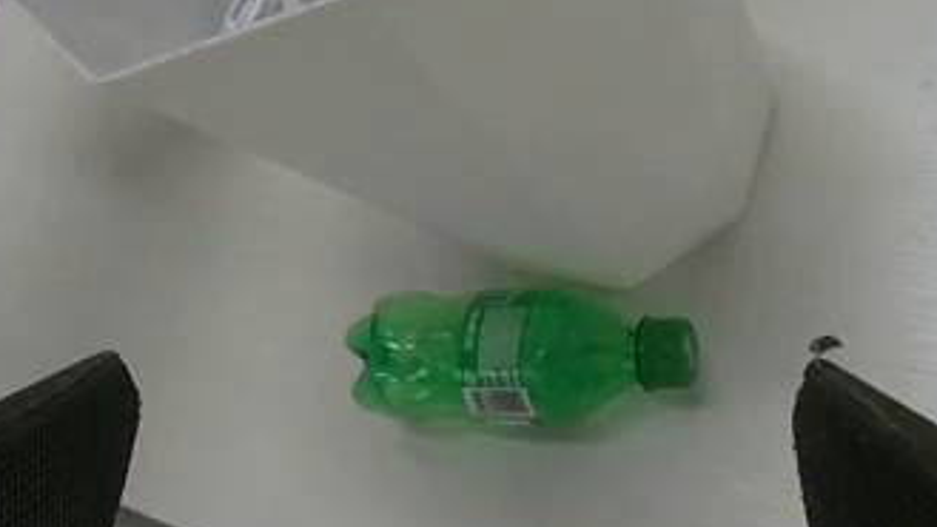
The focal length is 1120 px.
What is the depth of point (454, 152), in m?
0.35
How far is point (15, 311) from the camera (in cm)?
72.4
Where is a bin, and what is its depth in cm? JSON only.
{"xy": [522, 66], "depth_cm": 32.4}
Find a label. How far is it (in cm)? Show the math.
Location: (496, 394)
Edge pixels: (491, 294), (499, 420)
Apparent size = √((499 − 491)² + (420 − 294)²) = 126 px
True size ≈ 5.4 cm
Distance = focal length × true size ÷ apparent size = 1120 × 5.4 ÷ 126 = 48.0 cm
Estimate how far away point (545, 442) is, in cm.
52.0
